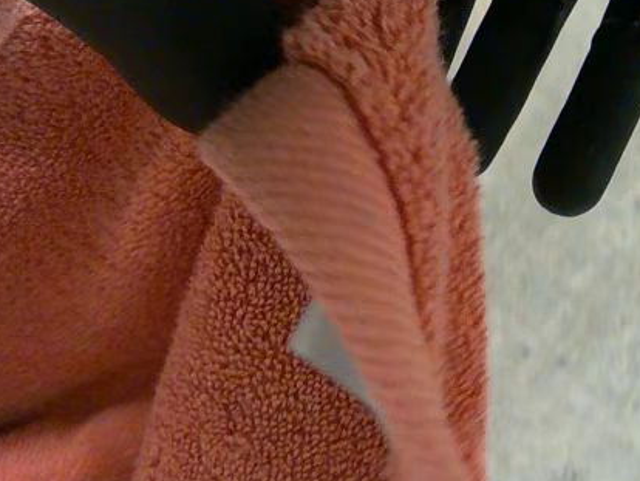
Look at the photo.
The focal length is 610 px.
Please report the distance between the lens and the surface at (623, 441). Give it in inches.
The camera is 23.9 inches from the surface at (623, 441).
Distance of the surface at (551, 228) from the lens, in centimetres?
The depth is 65.3 centimetres.
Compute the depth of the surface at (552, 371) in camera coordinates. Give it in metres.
Approximately 0.648 metres.
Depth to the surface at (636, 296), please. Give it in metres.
0.604 metres from the camera.
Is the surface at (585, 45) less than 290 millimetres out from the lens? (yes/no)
No.
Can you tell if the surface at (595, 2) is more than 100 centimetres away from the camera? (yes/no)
No.
